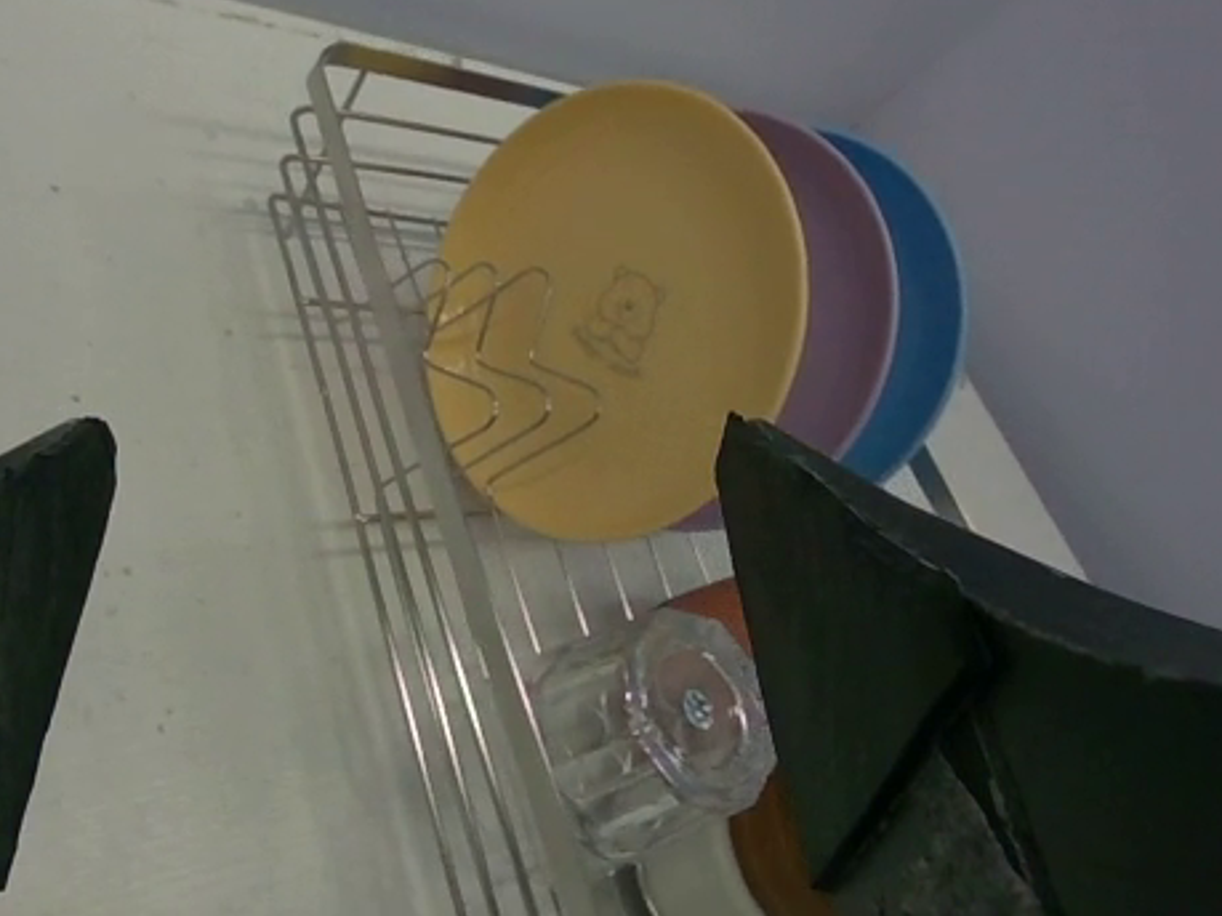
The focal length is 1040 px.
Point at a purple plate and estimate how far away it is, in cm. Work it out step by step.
Position in the image: (850, 256)
Edge pixels: (810, 130), (849, 442)
Apparent span = sqrt((849 - 810)**2 + (442 - 130)**2) = 314 px
True span ~ 13.5 cm
Distance = focal length * true span / apparent span = 1040 * 13.5 / 314 = 44.7 cm
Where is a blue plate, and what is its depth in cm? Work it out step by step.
Position in the image: (927, 363)
Edge pixels: (891, 159), (910, 459)
Apparent span = sqrt((910 - 891)**2 + (459 - 159)**2) = 301 px
True span ~ 13.8 cm
Distance = focal length * true span / apparent span = 1040 * 13.8 / 301 = 47.7 cm
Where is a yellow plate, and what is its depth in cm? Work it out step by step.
Position in the image: (618, 291)
Edge pixels: (616, 83), (616, 539)
Apparent span = 539 - 83 = 456 px
True span ~ 19.4 cm
Distance = focal length * true span / apparent span = 1040 * 19.4 / 456 = 44.2 cm
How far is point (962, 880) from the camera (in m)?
0.08
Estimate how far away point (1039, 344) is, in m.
0.87
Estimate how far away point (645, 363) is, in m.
0.43
